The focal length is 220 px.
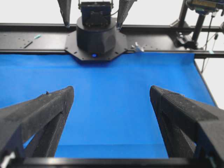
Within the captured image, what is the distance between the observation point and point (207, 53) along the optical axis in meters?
0.72

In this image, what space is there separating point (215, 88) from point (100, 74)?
1.076 ft

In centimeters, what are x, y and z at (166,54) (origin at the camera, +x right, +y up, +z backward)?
(18.3, 8.7, -69.5)

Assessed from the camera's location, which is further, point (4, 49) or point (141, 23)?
point (141, 23)

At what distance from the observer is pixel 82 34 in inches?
25.85

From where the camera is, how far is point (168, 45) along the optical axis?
0.78 m

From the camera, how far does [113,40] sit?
0.69 meters

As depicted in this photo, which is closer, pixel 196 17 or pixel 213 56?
pixel 213 56

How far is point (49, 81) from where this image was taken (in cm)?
62.0

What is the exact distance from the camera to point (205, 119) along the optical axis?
3.70 inches

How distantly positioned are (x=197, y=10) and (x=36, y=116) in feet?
1.52

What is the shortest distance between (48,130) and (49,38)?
27.33 inches

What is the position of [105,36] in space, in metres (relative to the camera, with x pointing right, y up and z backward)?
(-0.009, 0.135, -0.655)

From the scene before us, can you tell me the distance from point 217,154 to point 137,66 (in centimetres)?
60.9

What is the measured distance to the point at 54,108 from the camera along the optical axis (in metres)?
0.13

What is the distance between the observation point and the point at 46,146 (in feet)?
0.42

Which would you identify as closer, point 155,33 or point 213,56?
point 213,56

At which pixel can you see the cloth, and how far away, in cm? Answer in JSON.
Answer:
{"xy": [112, 105], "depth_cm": 56.5}
